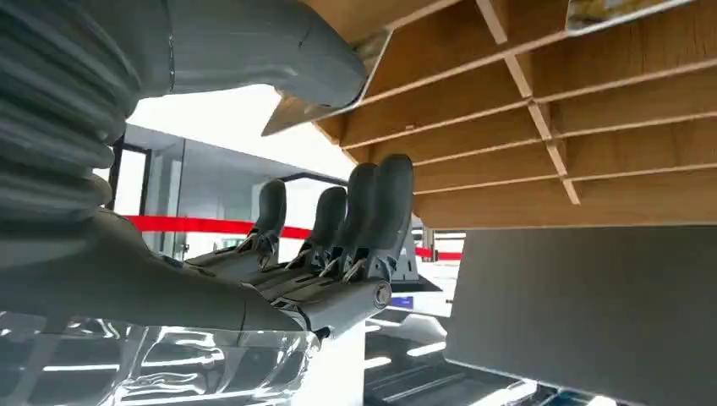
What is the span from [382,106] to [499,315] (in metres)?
0.189

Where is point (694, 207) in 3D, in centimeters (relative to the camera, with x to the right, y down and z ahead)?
(15.6, 0.1, 16.8)

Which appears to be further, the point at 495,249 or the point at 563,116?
the point at 495,249

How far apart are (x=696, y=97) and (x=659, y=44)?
2.8 cm

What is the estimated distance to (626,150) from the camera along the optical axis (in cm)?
16.9

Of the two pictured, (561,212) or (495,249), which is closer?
(561,212)

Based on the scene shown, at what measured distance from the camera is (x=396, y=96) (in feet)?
0.647

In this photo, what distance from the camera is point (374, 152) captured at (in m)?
0.228

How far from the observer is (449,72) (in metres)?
0.150

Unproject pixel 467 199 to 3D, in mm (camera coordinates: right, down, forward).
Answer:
(71, -5, 241)

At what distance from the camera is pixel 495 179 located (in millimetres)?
202

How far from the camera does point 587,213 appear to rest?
197 millimetres

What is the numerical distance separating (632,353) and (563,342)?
1.52 inches

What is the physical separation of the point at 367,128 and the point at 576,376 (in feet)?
0.686

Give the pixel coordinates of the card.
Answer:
[292, 116]

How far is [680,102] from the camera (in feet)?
0.449

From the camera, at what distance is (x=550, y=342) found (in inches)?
10.01

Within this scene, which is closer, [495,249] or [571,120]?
[571,120]
